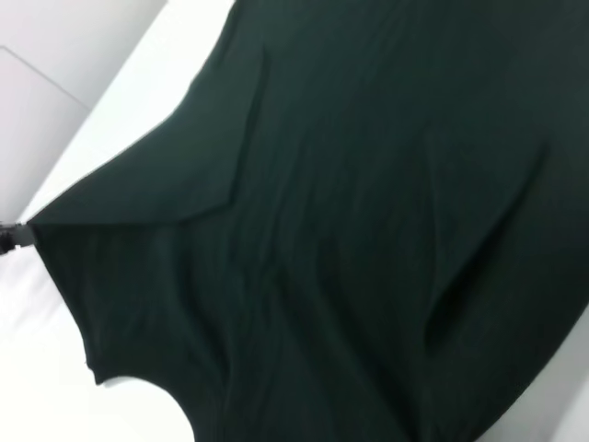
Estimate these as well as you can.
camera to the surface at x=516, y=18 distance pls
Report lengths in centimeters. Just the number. 35.0
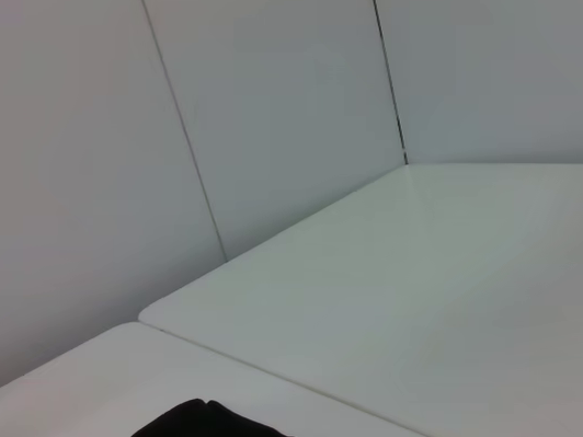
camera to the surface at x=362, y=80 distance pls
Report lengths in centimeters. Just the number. 108.6
